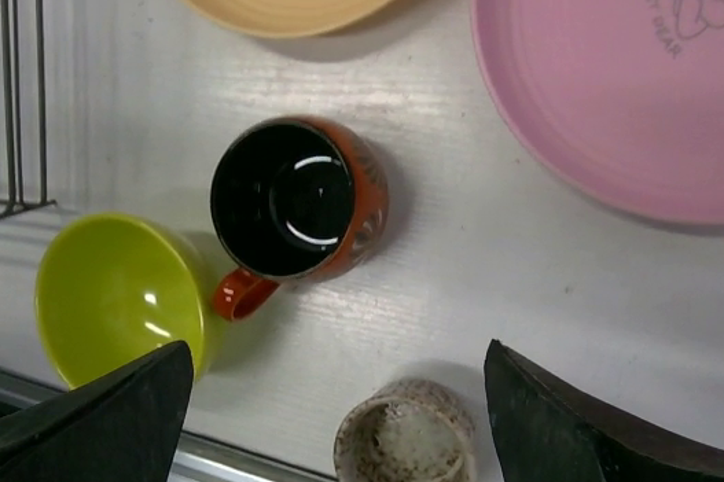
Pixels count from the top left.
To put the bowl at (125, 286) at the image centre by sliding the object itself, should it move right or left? Right
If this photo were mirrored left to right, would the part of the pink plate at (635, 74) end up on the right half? No
